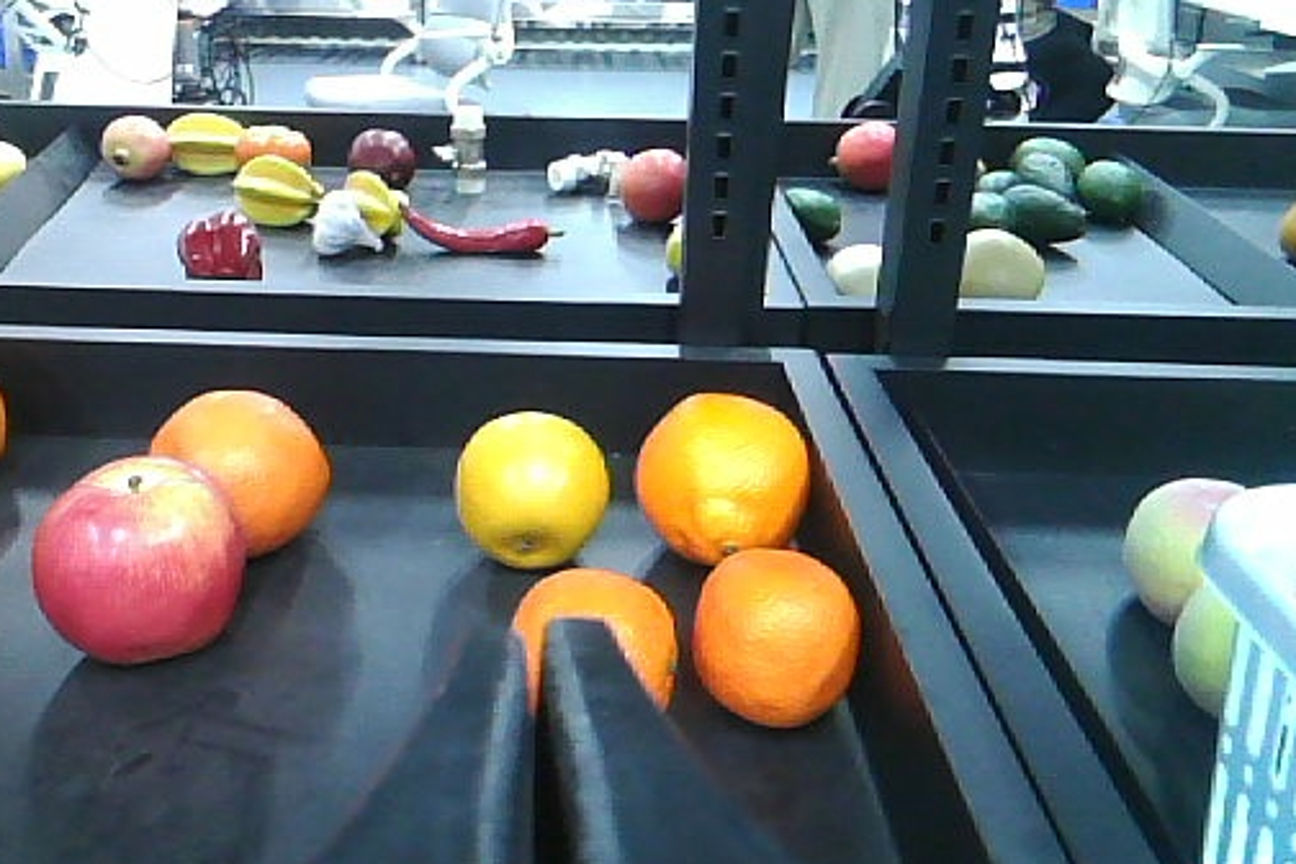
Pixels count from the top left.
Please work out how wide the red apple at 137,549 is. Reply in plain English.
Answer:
Looks like 9.3 centimeters.
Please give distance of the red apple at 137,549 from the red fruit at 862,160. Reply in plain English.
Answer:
Somewhere around 112.8 centimeters.
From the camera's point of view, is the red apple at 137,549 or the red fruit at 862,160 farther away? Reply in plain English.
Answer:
The red fruit is more distant.
